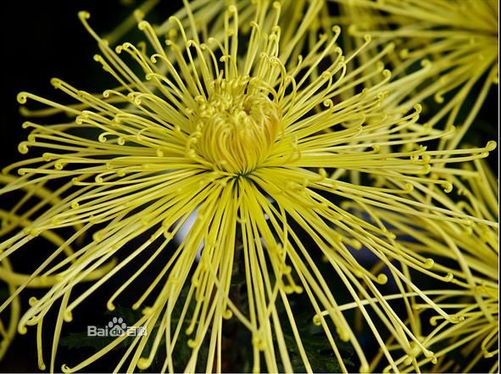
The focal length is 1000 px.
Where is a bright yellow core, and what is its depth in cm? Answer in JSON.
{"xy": [235, 125], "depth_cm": 37.0}
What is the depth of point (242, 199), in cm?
38.0
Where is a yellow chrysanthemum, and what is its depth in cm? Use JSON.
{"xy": [465, 282], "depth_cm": 46.4}
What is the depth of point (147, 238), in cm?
39.0
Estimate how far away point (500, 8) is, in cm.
48.1
